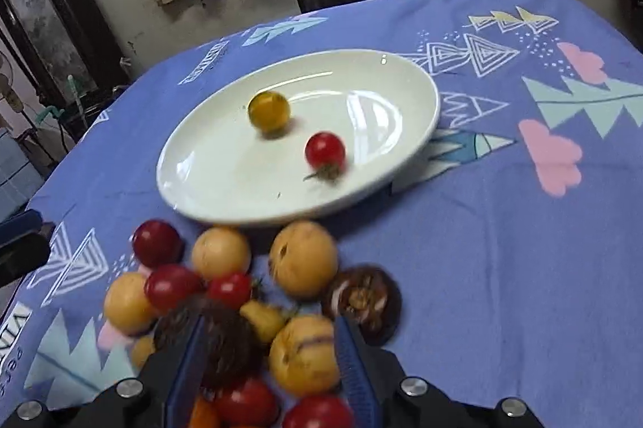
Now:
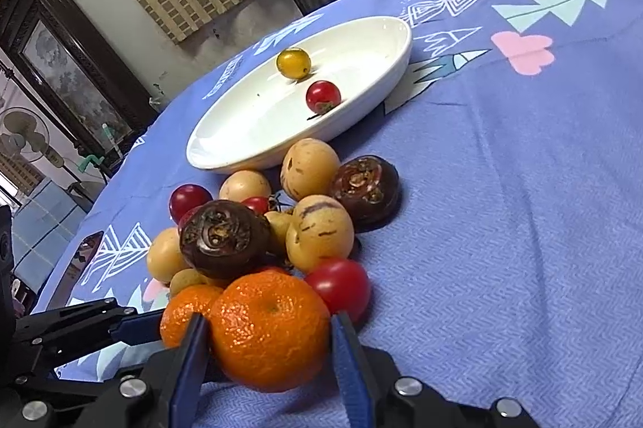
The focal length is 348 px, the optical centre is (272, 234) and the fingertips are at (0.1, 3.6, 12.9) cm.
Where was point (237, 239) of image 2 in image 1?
[220, 356]
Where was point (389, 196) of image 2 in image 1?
[388, 324]
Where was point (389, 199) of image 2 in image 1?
[388, 327]
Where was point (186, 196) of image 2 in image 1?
[153, 235]
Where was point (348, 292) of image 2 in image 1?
out of view
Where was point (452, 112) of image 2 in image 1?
[466, 220]
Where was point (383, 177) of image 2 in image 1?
[386, 304]
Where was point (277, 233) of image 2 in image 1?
[260, 335]
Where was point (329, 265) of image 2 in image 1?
[317, 405]
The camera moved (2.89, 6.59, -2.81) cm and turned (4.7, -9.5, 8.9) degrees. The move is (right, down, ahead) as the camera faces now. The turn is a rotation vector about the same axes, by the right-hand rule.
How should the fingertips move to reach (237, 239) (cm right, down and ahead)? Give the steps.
Same point in image 1: (220, 356)
Lens distortion: small
With the camera's turn undone = (220, 356) rotated by (-4.7, 9.5, -8.9) degrees = (299, 390)
Disparity in y = 390 - 239 = 151 px
Pixels from centre = 390 - 234 = 156 px
Depth = (focal length · move down - pixels from centre · move ahead) / disparity = (348 · 6.59 - 156 · (-2.81)) / 151 = (2293.32 - (-438.36)) / 151 = 2731.68 / 151 = 18.1 cm
Right of the camera = (x - centre x) · depth / focal length = (237 - 272) · 18.1 / 348 = -1.8 cm
Down from the camera = (y - centre y) · depth / focal length = (239 - 234) · 18.1 / 348 = 0.3 cm
From the fingertips = (right, down, depth) - fingertips = (-1.8, 0.3, 18.1) - (0.1, 3.6, 12.9) = (-1.9, -3.3, 5.2) cm
Would the fingertips close on that exact spot? no
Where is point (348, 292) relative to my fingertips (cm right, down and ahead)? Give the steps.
Same point in image 1: out of view, so can't triangulate
Depth by eye ≈ 14.0 cm
Right of the camera = (x - centre x) · depth / focal length = (348 - 272) · 14.0 / 348 = 3.1 cm
Down from the camera = (y - centre y) · depth / focal length = (292 - 234) · 14.0 / 348 = 2.3 cm
From the fingertips = (right, down, depth) - fingertips = (3.1, 2.3, 14.0) - (0.1, 3.6, 12.9) = (3.0, -1.3, 1.1) cm
Would the fingertips close on that exact spot? maybe
